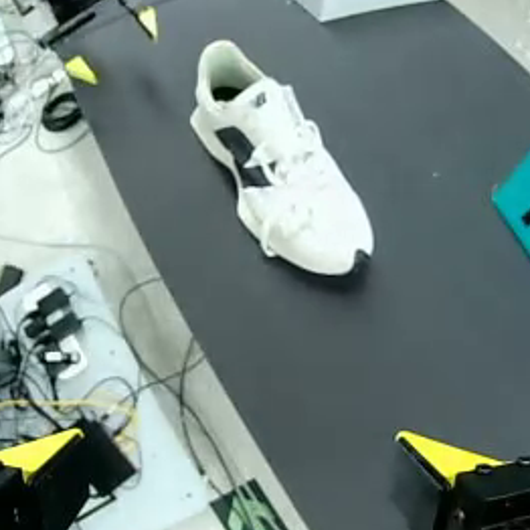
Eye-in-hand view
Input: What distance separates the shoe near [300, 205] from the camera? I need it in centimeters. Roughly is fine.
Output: It's 41cm away.
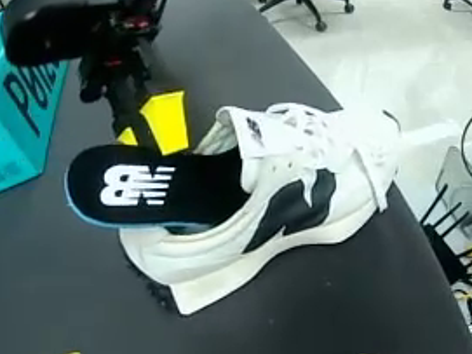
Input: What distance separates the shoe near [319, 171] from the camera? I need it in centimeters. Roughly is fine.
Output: It's 28cm away.
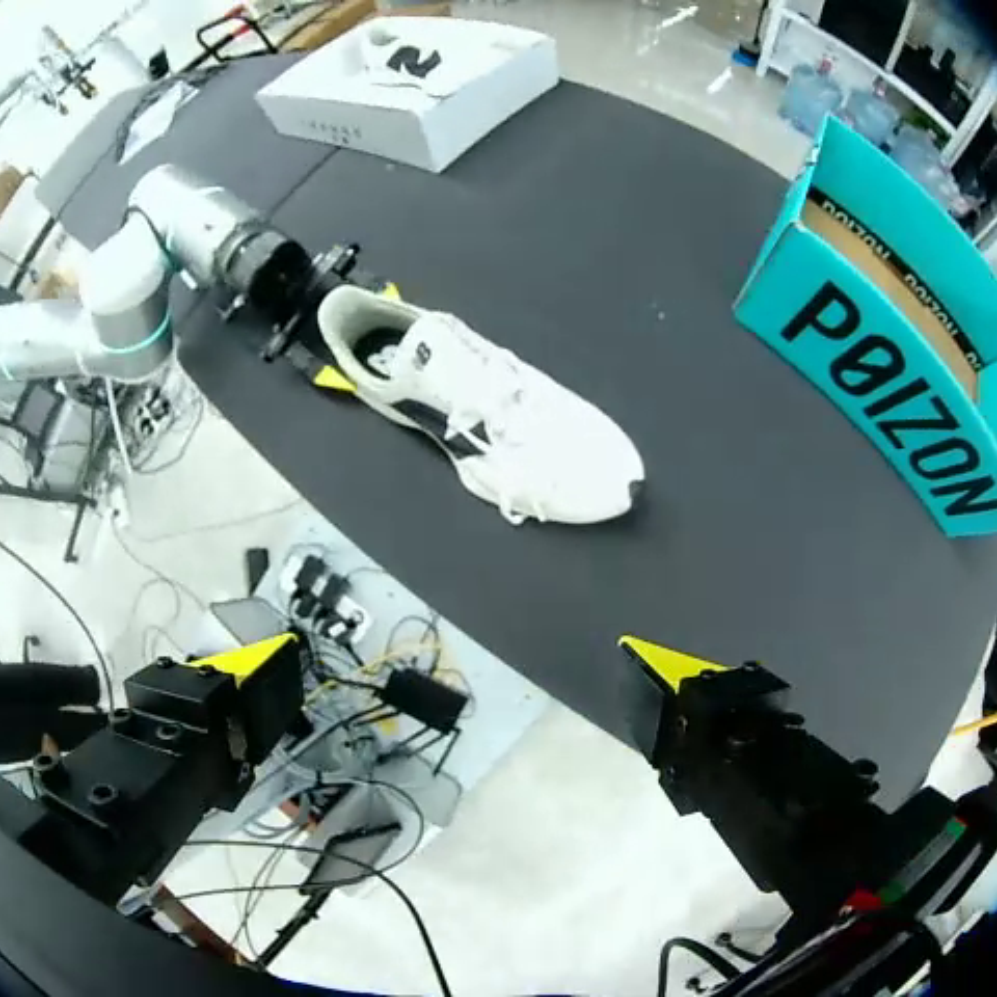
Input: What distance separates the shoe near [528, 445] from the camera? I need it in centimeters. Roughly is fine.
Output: It's 31cm away.
